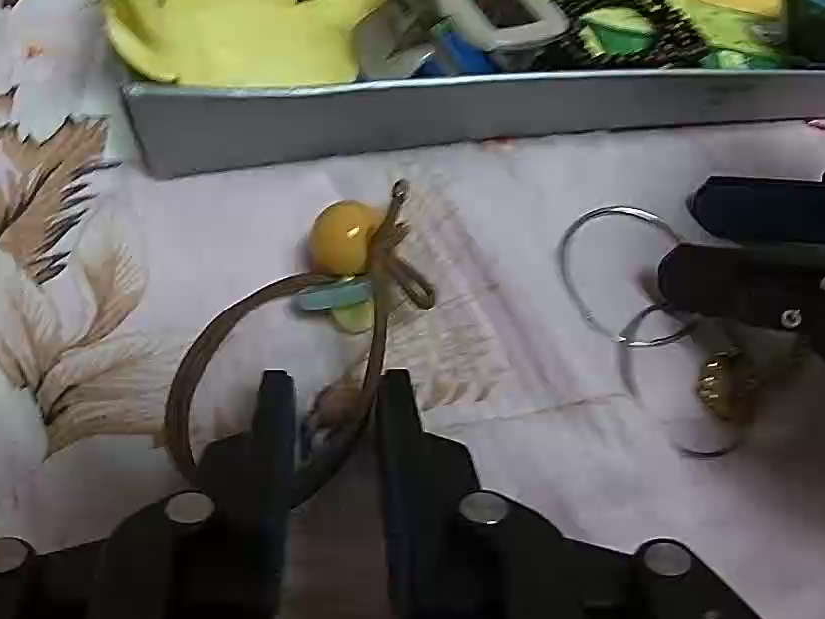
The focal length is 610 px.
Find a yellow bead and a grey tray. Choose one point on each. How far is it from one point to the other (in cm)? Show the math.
Yellow bead: pixel (336, 243), depth: about 13.7 cm
Grey tray: pixel (187, 131), depth: about 15.5 cm
Gap in the image plane: about 4.8 cm
Depth gap = 15.5 - 13.7 = 1.8 cm
Straight-line distance = sqrt(gap in the image plane^2 + depth gap^2) = sqrt(4.8^2 + 1.8^2) = 5.1 cm
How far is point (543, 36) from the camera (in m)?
0.16
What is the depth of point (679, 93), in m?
0.16
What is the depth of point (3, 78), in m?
0.19
